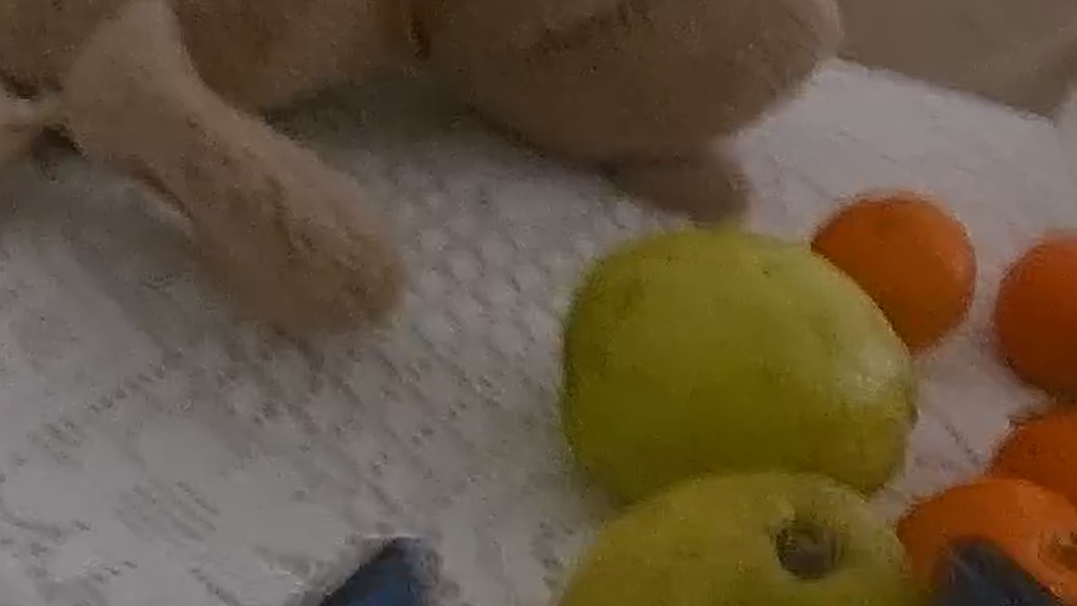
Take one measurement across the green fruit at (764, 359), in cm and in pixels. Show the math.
True span ≈ 6.3 cm
Edge pixels: (565, 369), (908, 353)
Apparent span = √((908 − 565)² + (369 − 353)²) = 343 px
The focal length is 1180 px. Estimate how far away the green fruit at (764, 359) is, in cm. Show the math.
Depth = focal length × true span ÷ apparent span = 1180 × 6.3 ÷ 343 = 21.7 cm
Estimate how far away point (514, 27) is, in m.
0.27
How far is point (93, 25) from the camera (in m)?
0.21
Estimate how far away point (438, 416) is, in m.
0.23
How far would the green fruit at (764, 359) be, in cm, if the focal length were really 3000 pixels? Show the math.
Depth = focal length × true span ÷ apparent span = 3000 × 6.3 ÷ 343 = 55.1 cm
